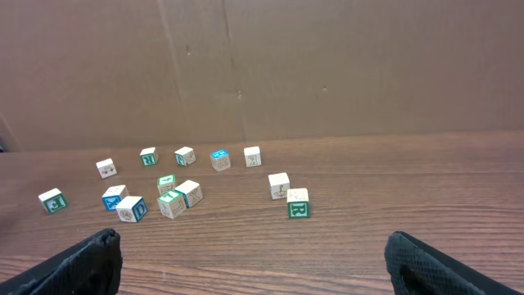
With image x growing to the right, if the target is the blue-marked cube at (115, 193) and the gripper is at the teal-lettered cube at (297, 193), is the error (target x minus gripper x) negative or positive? Negative
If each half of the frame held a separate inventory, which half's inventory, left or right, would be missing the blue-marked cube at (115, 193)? Right
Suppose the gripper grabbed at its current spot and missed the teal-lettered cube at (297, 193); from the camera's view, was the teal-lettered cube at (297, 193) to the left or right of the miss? Right
